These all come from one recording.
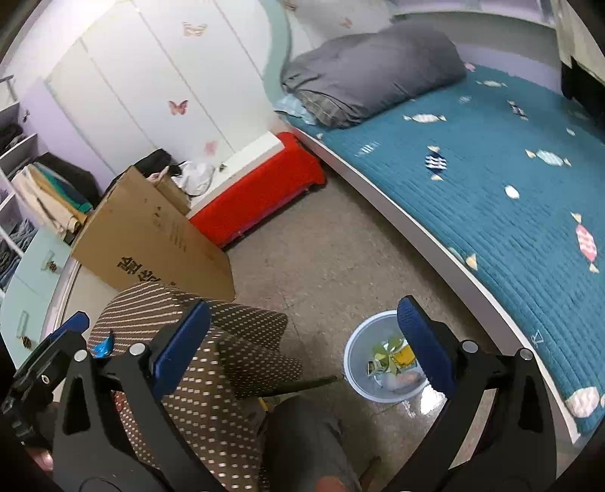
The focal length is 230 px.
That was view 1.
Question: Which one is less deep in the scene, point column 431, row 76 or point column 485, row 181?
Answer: Point column 485, row 181.

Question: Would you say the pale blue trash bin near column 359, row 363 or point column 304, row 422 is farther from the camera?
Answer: The pale blue trash bin near column 359, row 363.

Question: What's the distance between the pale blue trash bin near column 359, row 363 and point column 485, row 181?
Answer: 61.7cm.

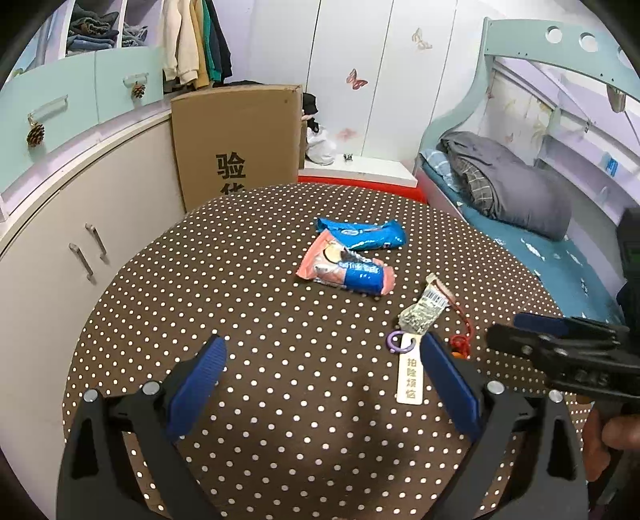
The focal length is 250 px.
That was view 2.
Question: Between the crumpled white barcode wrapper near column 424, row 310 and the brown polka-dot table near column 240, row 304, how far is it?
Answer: 15.6cm.

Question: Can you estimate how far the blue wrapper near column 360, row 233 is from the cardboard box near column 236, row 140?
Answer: 65.8cm.

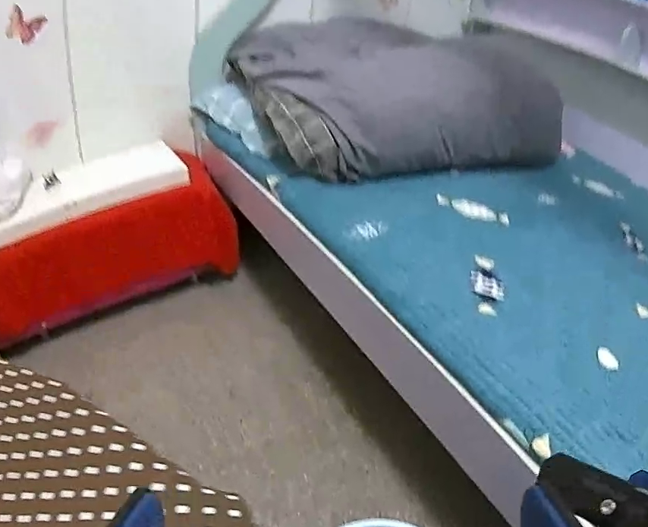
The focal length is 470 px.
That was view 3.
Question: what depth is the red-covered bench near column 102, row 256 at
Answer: 115.5cm.

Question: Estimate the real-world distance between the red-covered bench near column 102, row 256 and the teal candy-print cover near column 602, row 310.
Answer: 117.6cm.

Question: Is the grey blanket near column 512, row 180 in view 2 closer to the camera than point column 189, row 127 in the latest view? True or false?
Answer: True.

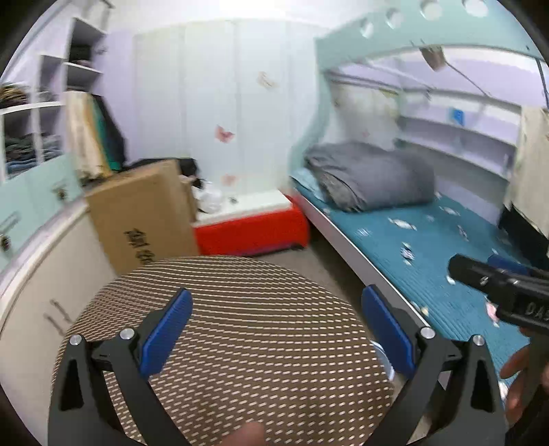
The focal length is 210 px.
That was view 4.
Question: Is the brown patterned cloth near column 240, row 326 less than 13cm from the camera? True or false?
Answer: False.

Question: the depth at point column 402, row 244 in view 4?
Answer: 88.5cm.

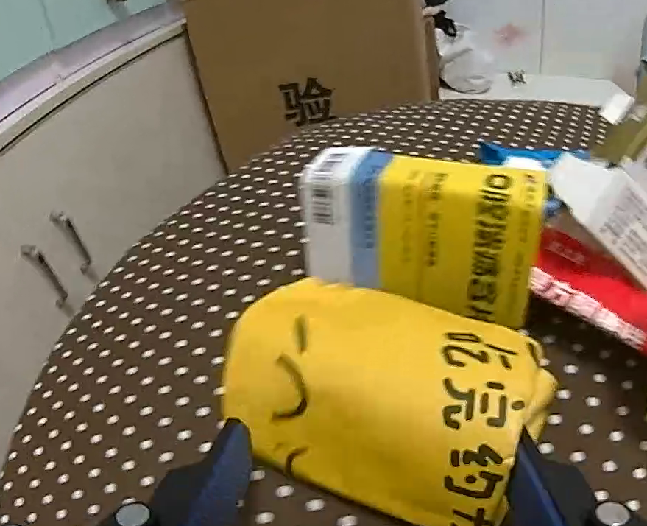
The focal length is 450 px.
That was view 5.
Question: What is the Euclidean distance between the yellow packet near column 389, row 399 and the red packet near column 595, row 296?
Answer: 8.6cm.

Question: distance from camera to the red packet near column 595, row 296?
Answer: 13.9cm.

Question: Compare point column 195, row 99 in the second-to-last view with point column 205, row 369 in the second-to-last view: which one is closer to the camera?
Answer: Point column 205, row 369 in the second-to-last view.

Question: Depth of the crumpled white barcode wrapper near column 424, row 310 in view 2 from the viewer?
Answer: 19.8cm.

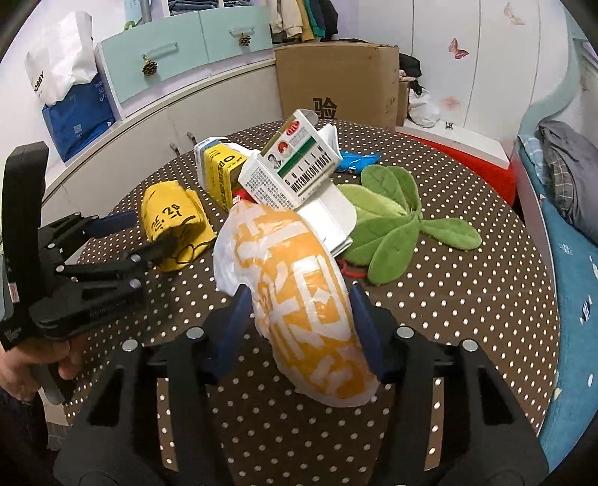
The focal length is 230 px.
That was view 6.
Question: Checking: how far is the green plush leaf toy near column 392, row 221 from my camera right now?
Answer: 16.4cm.

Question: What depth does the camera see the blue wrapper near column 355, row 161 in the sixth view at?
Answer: 24.3cm.

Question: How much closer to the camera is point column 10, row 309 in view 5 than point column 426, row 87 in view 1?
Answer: 34.0cm.

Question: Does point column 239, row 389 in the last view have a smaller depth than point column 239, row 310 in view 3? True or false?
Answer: True.

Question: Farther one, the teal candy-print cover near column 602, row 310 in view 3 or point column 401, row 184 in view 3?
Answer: Point column 401, row 184 in view 3.

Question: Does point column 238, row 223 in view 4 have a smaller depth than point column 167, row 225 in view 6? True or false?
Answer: False.

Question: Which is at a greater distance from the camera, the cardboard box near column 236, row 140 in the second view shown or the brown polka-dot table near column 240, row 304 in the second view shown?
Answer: The cardboard box.

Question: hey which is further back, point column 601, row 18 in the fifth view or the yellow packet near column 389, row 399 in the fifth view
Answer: Point column 601, row 18 in the fifth view.

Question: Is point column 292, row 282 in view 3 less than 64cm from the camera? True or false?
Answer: False.

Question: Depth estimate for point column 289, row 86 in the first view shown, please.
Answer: 108.5cm.

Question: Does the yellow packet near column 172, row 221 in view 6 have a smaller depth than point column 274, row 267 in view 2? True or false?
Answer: True.

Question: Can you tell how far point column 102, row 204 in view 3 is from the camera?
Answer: 113.5cm.

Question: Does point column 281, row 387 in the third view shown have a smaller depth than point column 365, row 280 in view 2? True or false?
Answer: False.

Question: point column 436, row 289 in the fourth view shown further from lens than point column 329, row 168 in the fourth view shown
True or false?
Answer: False.

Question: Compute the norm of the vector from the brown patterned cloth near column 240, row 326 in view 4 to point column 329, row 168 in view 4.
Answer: 117.8cm.

